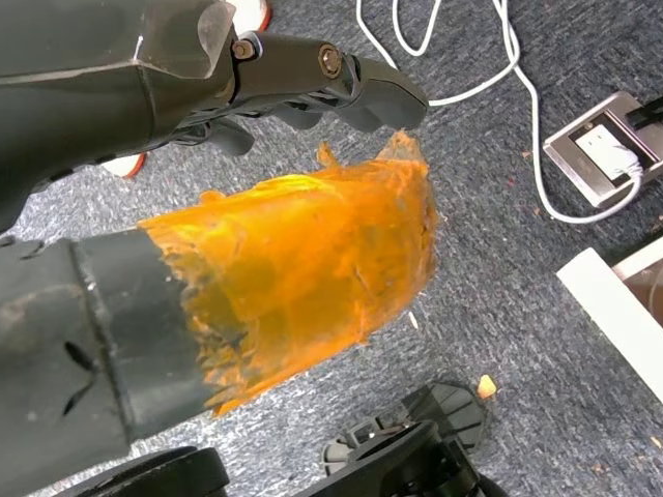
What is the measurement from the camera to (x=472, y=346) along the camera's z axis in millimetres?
650

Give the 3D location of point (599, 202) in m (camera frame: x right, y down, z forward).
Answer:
(0.353, -0.061, 0.613)

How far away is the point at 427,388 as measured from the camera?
0.655m

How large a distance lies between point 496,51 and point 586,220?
0.286 m

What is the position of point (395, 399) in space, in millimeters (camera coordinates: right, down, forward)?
(95, 229, 688)

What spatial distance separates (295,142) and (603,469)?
647 millimetres

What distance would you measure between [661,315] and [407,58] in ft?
1.665

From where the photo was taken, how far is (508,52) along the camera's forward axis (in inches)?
26.72

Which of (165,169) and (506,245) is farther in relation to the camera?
(165,169)

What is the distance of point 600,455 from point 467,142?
453mm

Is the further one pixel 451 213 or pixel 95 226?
pixel 95 226

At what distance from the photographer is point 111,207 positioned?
918mm

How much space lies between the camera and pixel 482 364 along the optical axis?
2.109 feet

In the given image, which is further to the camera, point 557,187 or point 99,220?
point 99,220

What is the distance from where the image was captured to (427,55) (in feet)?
2.376

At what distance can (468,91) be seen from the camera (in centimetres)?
69.4

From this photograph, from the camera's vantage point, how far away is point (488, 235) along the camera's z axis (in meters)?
0.660

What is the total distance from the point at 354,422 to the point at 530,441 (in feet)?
0.813

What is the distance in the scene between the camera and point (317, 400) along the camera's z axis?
0.730 meters

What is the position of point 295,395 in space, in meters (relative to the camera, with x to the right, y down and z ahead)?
(-0.061, 0.245, 0.746)

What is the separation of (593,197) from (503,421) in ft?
1.070
